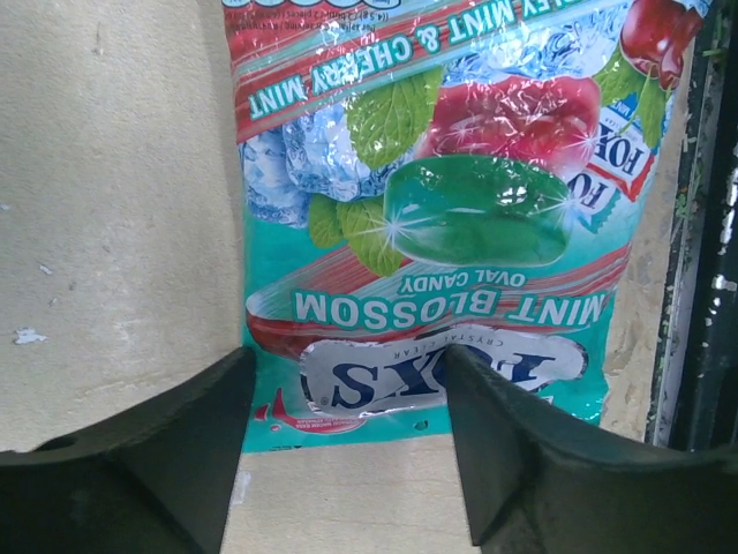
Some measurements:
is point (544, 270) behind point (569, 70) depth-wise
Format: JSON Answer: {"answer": true}
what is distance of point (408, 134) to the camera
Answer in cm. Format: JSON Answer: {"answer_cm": 10.9}
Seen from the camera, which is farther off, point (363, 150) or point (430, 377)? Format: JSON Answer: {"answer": "point (430, 377)"}
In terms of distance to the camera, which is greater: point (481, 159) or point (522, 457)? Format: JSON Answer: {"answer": "point (481, 159)"}
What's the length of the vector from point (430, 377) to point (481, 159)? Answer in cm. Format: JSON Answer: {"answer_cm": 7.0}
